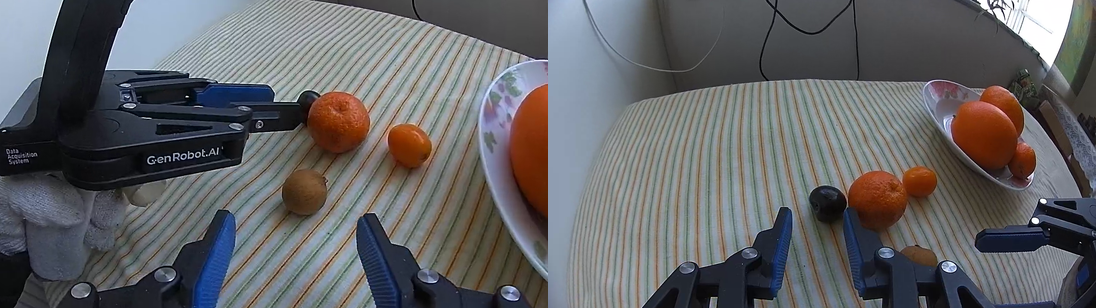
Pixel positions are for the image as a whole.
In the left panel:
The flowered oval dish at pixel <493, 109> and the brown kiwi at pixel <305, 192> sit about 122 mm from each other.
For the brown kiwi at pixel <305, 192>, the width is 25 mm.
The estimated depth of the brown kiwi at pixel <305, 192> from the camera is 155 mm.
